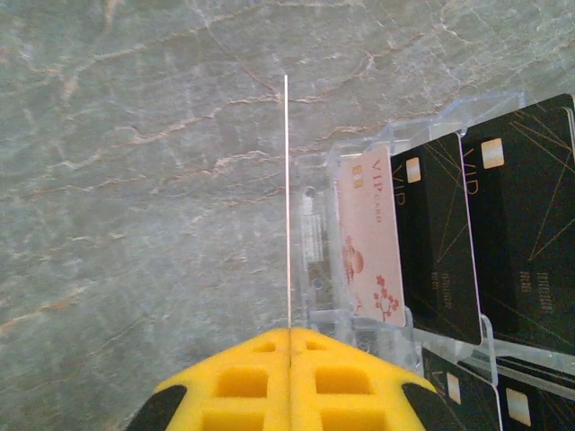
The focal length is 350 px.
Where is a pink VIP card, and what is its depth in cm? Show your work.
Position in the image: (372, 265)
Edge pixels: (361, 154), (376, 319)
Span in the image = √((376 − 361)² + (319 − 154)²) = 166 px
True span ≈ 8.5 cm
Distance from the camera = focal length × true span / span in the image = 350 × 8.5 / 166 = 17.9 cm
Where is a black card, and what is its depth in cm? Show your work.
Position in the image: (437, 273)
Edge pixels: (423, 144), (445, 334)
Span in the image = √((445 − 423)² + (334 − 144)²) = 191 px
True span ≈ 8.2 cm
Distance from the camera = focal length × true span / span in the image = 350 × 8.2 / 191 = 15.0 cm
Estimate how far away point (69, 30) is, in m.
0.273
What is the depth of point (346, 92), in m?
0.241
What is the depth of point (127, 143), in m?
0.260
